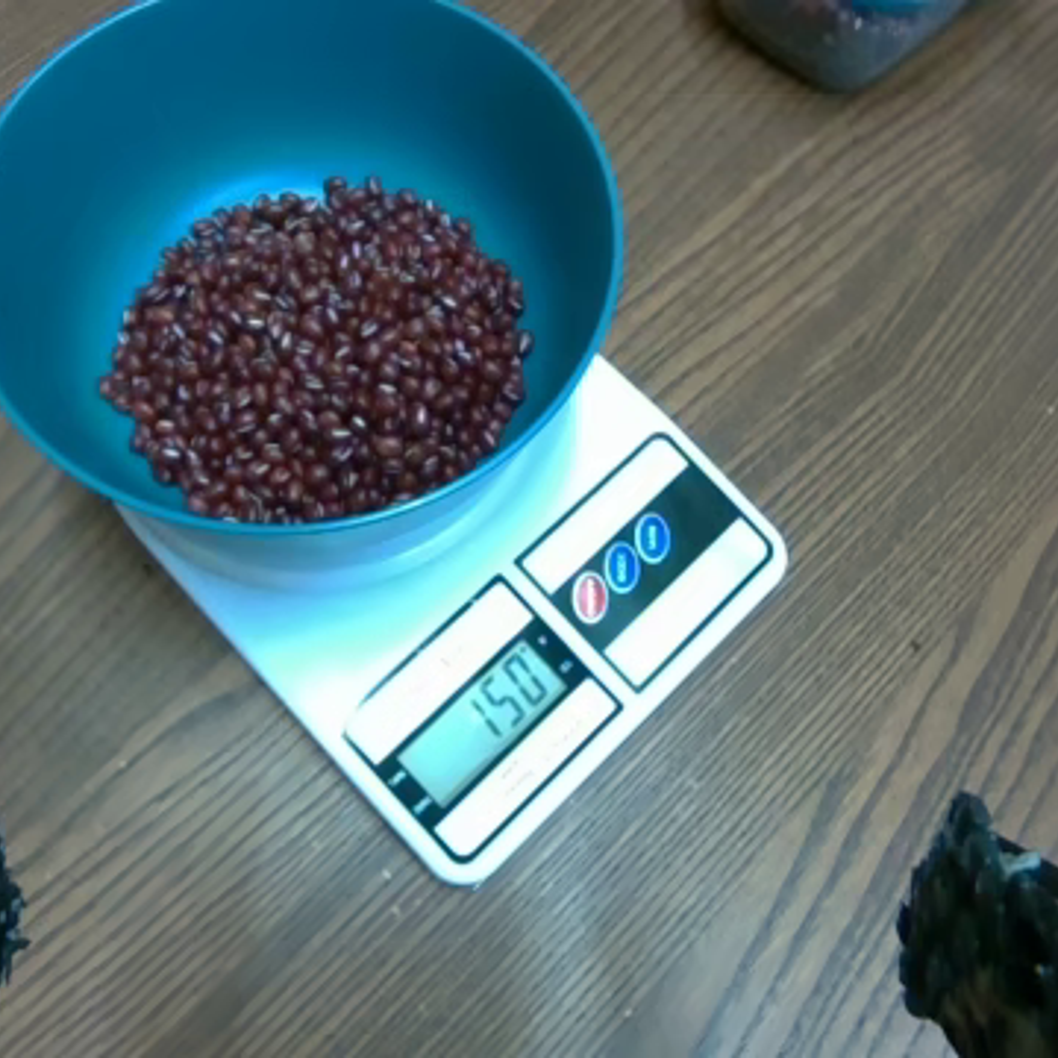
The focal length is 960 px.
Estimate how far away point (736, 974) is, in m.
0.281
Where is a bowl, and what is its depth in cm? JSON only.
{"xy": [218, 101], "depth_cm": 28.9}
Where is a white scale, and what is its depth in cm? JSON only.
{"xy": [471, 665], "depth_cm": 29.1}
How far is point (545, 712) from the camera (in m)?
0.289
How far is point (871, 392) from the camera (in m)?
0.349
